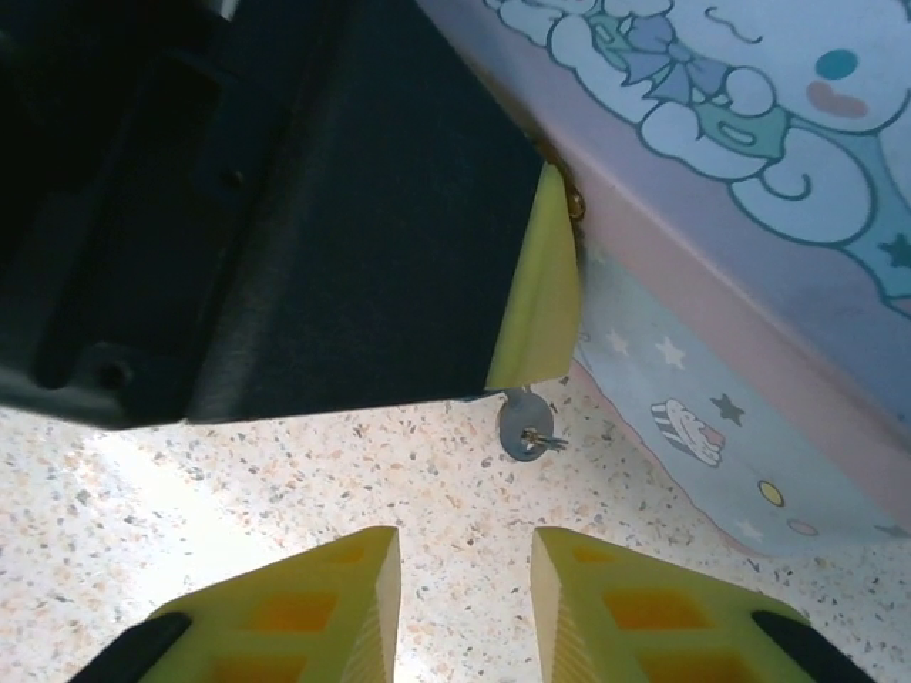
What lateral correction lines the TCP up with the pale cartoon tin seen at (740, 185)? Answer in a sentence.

Compared with the fingertips, the pale cartoon tin seen at (740, 185) sits off to the side by 4 centimeters right.

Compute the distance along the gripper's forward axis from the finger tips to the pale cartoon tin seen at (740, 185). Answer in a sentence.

The pale cartoon tin seen at (740, 185) lies ahead of the gripper tips, along the gripper axis, by 1 centimeter.

